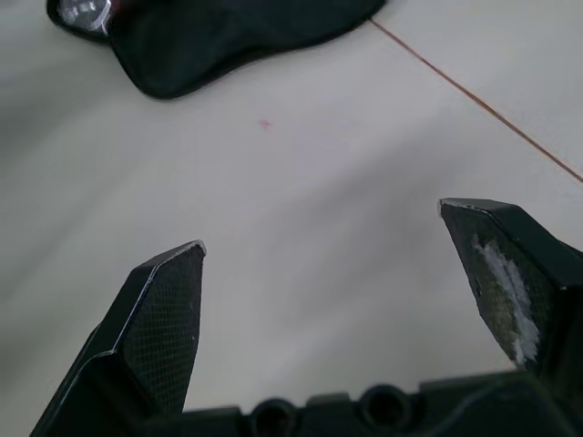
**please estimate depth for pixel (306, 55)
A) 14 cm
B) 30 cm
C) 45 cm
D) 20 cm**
B

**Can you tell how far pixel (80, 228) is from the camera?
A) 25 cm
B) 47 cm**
A

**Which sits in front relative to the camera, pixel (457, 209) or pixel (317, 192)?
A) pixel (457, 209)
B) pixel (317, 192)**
A

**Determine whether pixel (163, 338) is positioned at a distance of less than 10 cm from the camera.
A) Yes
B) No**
A

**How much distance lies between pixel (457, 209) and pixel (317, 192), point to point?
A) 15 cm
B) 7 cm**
A

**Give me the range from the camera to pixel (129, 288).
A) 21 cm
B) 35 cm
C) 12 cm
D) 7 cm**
D

